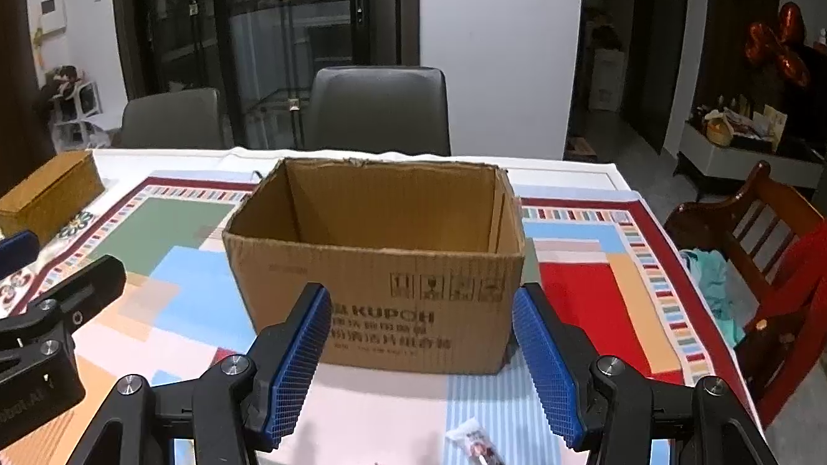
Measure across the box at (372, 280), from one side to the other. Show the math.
Physical span ≈ 20.1 cm
Opposite edges: (370, 367), (375, 161)
Apparent span = sqrt((375 - 370)^2 + (367 - 161)^2) = 206 px
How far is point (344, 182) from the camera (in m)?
0.397
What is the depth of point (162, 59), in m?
1.630
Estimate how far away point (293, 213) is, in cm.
41.8
